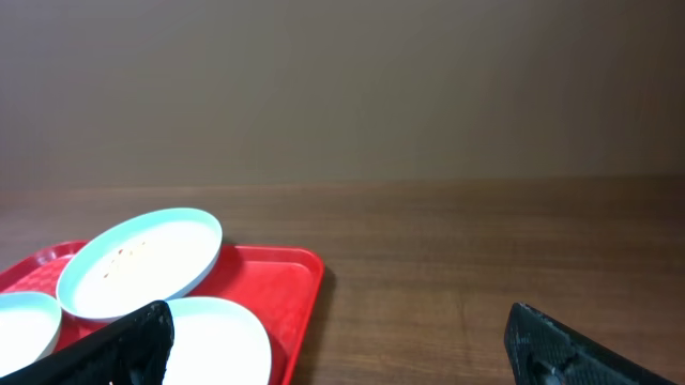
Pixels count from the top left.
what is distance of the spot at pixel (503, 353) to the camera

Maybe 28.5 centimeters.

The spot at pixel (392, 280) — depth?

Somewhere near 37.8 centimeters.

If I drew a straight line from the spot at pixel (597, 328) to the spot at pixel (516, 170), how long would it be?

33.0 centimeters or so.

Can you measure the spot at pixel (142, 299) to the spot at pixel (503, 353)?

Close to 36.0 centimeters.

